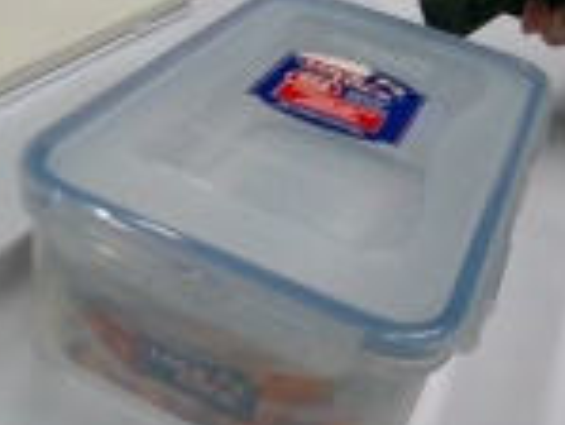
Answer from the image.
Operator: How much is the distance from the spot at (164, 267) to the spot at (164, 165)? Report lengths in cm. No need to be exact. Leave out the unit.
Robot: 4
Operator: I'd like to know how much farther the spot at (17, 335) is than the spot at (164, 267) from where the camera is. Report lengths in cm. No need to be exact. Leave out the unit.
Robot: 4
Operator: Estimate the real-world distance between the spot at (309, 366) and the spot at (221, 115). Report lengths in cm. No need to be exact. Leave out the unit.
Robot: 9
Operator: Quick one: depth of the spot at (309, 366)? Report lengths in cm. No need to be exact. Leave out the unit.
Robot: 20
